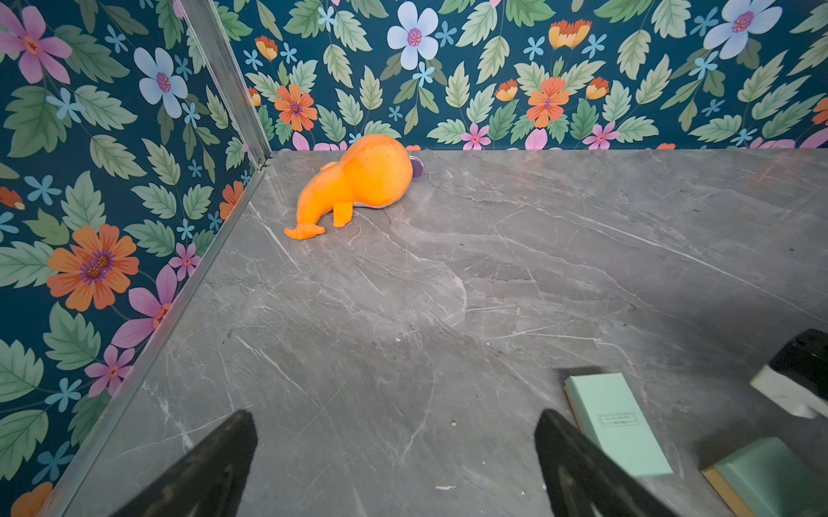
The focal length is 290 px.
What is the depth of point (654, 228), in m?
0.436
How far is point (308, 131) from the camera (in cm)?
62.4
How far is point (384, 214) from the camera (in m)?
0.486
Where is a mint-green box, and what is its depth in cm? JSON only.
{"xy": [605, 406], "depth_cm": 27.1}
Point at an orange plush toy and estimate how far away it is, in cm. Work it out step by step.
Position in the image: (369, 178)
Edge pixels: (291, 237), (404, 149)
Apparent span = sqrt((404 - 291)**2 + (237 - 149)**2) = 143 px
Real span ~ 21.8 cm
Depth = focal length * real span / apparent span = 290 * 21.8 / 143 = 44.2 cm
